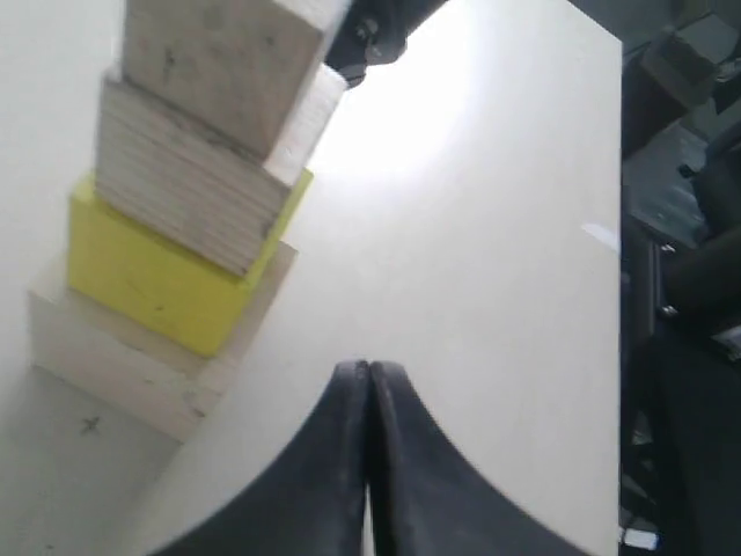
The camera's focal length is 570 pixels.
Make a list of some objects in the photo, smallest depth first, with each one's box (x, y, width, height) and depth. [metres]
- wooden block: [96, 70, 249, 205]; 0.152 m
- yellow block: [67, 171, 246, 185]; 0.186 m
- wooden block: [29, 244, 266, 197]; 0.226 m

